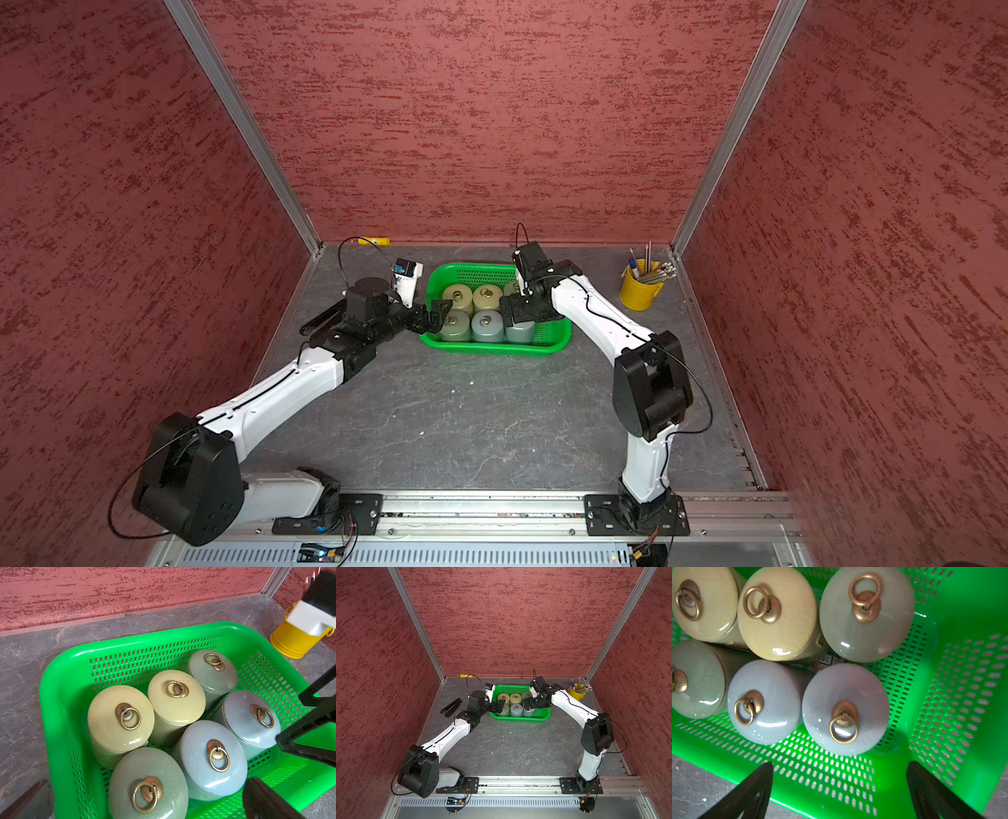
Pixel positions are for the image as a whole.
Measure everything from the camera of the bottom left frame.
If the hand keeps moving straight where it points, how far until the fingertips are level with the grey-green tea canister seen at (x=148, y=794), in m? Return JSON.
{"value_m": 0.056}
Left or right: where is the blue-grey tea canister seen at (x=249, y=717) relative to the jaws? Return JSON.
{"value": "right"}
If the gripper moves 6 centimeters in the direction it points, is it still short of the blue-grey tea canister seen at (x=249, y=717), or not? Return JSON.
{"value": true}
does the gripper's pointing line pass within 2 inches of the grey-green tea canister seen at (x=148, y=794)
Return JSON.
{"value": false}
